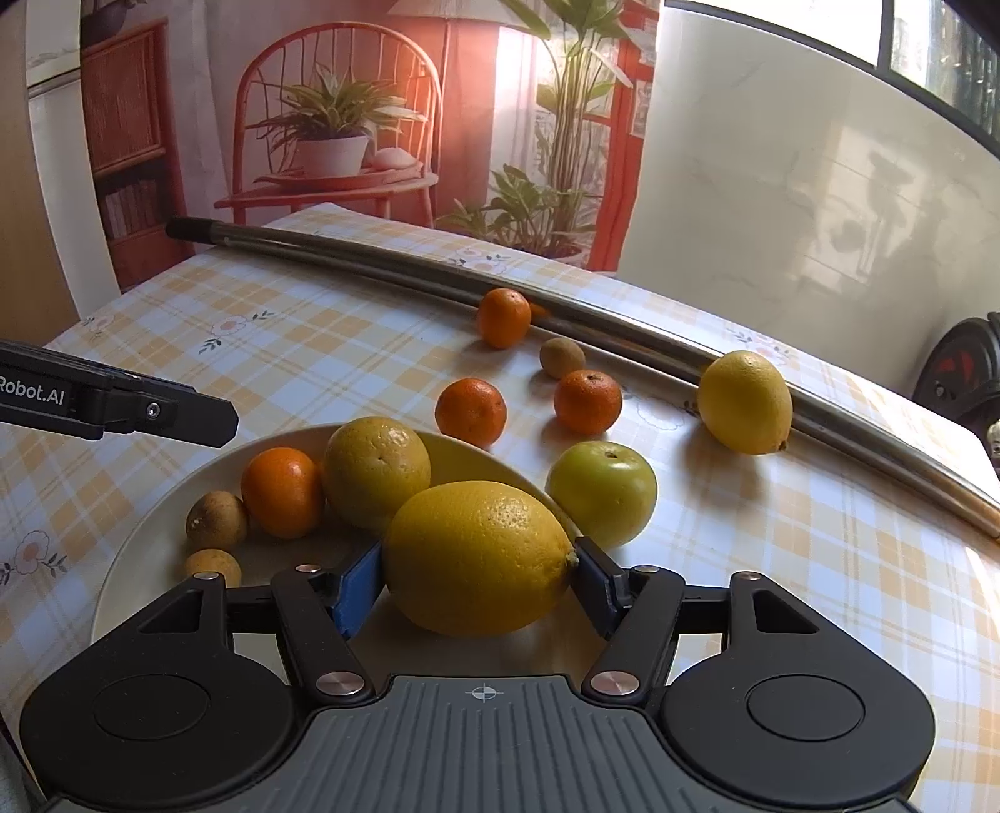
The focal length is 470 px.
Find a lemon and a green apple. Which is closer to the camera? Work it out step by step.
Lemon: at (477, 557), depth: about 11.5 cm
Green apple: at (602, 484), depth: about 18.1 cm
Comparison: 11.5 < 18.1
Closer to the camera: lemon
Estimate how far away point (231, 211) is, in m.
0.781
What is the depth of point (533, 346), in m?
0.319
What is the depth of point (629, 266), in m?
1.284
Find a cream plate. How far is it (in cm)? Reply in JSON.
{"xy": [560, 641], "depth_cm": 16.0}
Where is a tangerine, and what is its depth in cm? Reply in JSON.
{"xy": [282, 484], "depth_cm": 17.5}
